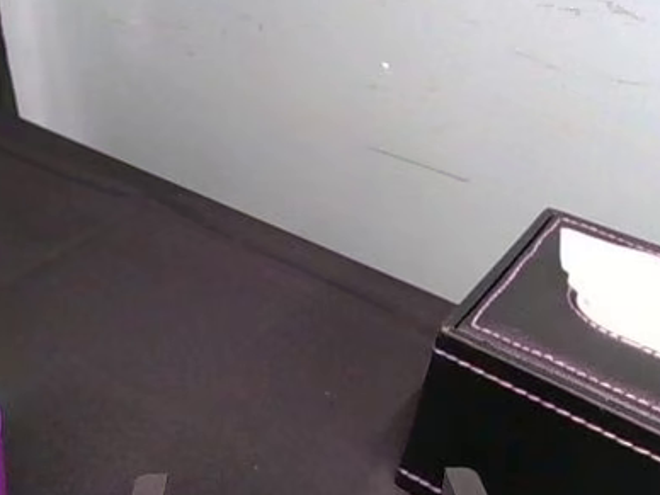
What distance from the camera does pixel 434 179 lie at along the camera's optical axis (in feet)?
2.278

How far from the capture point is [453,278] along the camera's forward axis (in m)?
0.731

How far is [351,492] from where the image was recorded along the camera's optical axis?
30.1 centimetres

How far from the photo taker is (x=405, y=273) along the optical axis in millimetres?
762

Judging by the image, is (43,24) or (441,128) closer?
(441,128)

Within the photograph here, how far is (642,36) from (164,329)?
16.91 inches

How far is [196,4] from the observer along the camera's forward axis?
0.769 m

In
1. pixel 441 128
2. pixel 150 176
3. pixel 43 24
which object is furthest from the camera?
pixel 43 24

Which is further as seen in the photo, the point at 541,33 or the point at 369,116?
the point at 369,116

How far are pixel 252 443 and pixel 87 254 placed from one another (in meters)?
0.188

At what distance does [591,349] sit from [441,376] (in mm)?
55

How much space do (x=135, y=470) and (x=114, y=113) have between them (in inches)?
28.45

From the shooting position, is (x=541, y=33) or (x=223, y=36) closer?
(x=541, y=33)

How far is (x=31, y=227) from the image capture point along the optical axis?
447mm

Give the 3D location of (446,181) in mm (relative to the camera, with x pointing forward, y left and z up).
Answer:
(688, -114, 65)

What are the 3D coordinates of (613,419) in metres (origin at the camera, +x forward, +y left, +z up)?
(0.232, -0.095, -0.058)

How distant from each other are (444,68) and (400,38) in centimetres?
5.2

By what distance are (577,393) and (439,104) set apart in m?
0.463

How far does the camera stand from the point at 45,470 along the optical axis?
28.7 centimetres

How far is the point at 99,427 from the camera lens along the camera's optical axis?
31.2 cm

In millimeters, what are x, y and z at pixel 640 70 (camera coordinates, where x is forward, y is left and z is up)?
(559, -242, 138)

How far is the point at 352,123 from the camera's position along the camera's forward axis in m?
0.719

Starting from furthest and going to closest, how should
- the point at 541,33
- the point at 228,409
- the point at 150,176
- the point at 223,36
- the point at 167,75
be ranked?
the point at 167,75 > the point at 223,36 > the point at 541,33 > the point at 150,176 > the point at 228,409
